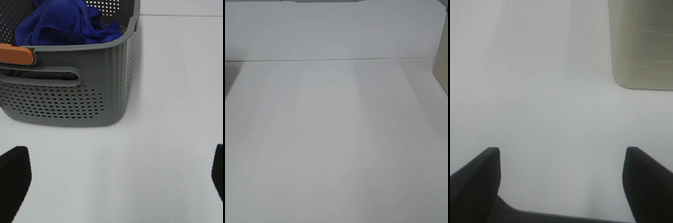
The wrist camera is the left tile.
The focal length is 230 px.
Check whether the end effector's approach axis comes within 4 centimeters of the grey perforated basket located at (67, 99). no
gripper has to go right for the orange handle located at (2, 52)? no
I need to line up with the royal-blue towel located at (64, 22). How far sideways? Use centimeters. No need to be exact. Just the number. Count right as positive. -11
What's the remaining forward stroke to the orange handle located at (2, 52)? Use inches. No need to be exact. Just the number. 7
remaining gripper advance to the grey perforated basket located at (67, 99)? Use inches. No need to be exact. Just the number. 9
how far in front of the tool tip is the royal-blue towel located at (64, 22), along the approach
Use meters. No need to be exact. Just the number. 0.41
